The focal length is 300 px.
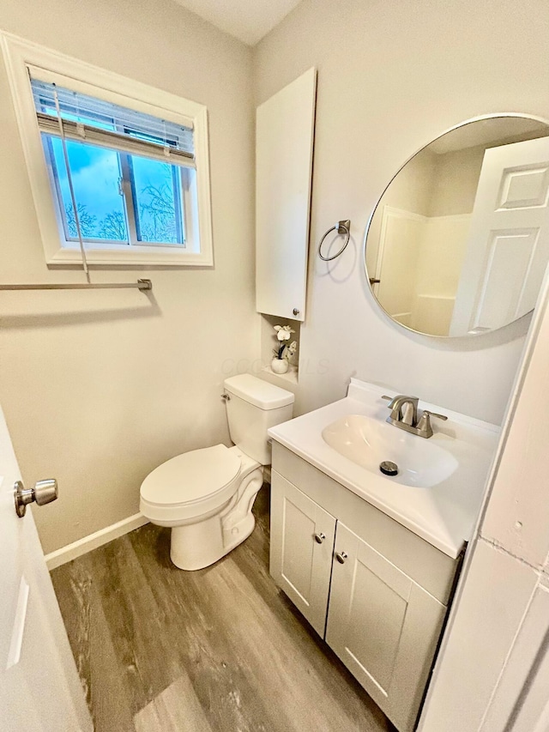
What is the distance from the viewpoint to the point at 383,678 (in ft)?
2.94

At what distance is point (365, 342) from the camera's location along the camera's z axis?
1.29 m

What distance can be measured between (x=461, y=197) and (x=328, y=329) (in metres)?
0.69

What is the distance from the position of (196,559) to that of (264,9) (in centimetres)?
246

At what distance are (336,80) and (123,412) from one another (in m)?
1.71

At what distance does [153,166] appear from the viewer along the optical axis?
1.43m

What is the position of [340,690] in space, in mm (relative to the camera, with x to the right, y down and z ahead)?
(233, 1135, 1056)

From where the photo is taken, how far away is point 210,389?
179 cm

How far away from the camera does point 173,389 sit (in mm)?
1654

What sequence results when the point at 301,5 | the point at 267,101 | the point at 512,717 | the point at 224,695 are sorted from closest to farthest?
1. the point at 512,717
2. the point at 224,695
3. the point at 301,5
4. the point at 267,101

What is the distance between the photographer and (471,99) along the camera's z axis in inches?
34.6

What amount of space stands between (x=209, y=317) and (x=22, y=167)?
92 centimetres

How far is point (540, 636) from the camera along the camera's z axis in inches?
19.4

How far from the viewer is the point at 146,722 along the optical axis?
971mm

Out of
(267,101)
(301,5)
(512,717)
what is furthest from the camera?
(267,101)

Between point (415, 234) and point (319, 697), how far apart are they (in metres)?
1.64

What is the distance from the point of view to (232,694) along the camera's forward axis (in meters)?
1.04

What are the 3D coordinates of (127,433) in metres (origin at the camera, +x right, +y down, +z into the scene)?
(-0.75, 0.35, 1.54)

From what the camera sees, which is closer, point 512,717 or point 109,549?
point 512,717

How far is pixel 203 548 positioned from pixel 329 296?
52.7 inches

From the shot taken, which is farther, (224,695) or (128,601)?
(128,601)

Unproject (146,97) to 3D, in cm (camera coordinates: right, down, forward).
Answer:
(-54, -112, 126)

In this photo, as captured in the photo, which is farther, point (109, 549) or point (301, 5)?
point (109, 549)
